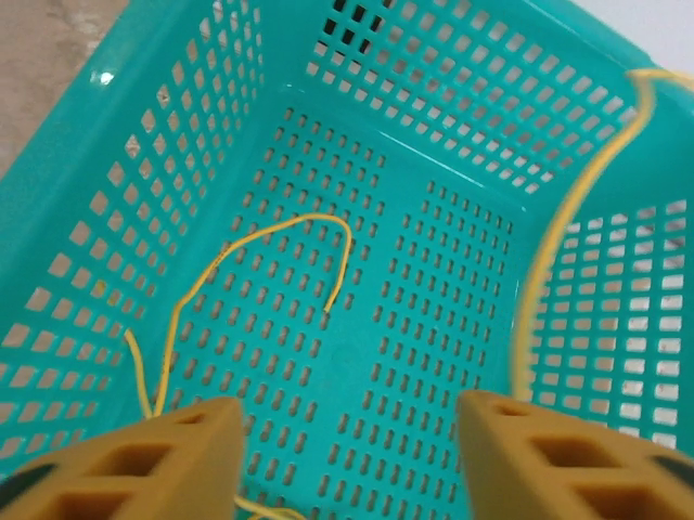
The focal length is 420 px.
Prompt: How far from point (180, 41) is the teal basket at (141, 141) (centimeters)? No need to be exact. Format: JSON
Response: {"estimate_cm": 3}

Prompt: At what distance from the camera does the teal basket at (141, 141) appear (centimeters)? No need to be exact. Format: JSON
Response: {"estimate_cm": 14}

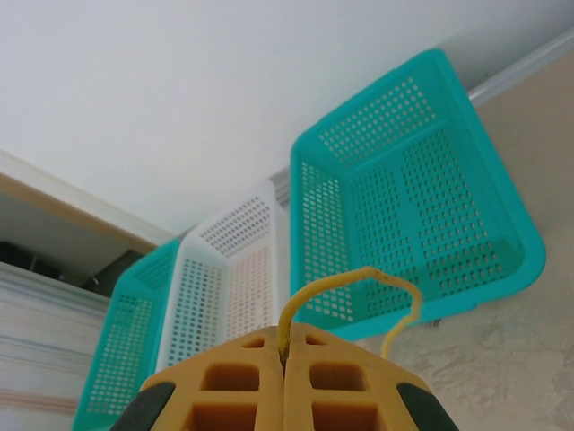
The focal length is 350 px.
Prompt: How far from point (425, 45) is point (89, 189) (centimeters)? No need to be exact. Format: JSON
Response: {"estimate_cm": 70}

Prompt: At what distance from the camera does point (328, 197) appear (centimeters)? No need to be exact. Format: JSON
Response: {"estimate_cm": 57}

